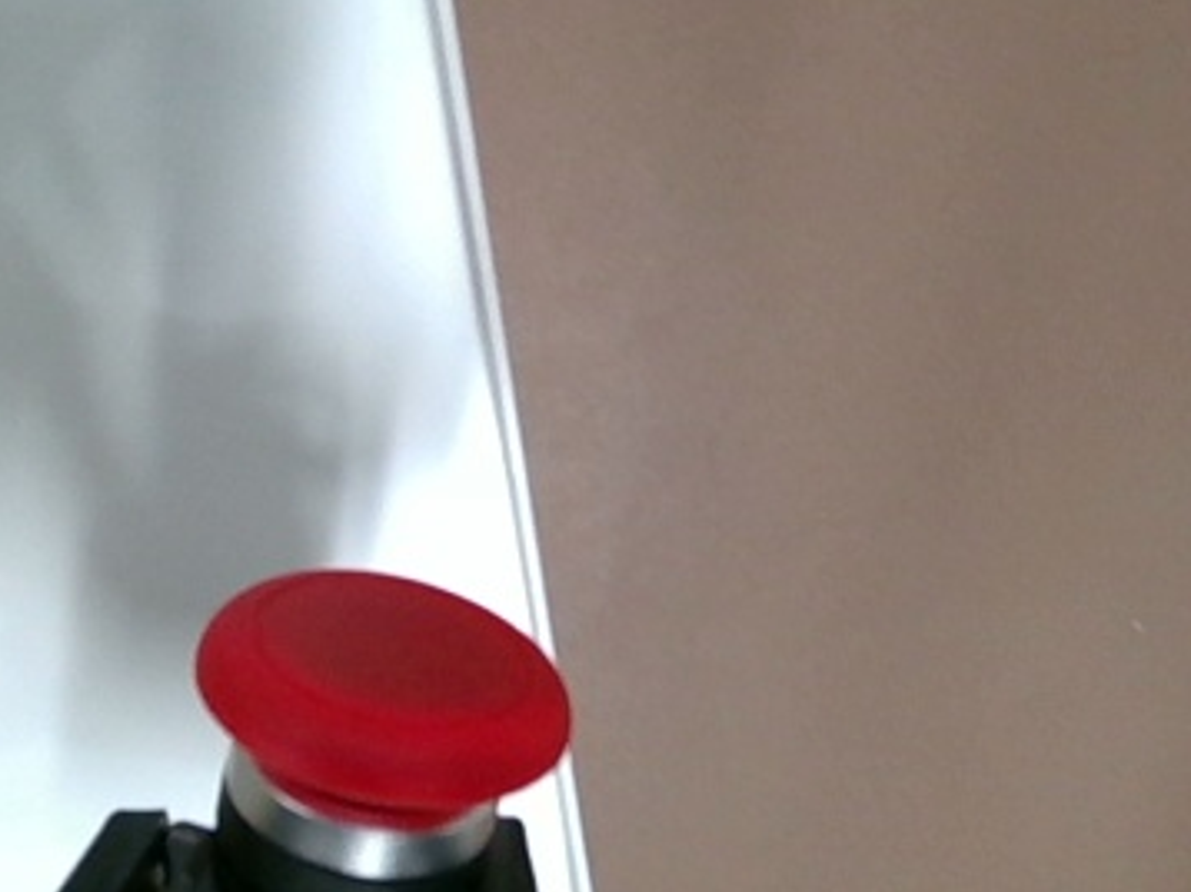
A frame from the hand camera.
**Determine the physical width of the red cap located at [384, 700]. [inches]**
about 1.5 inches

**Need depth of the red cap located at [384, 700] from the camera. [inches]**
about 5.0 inches

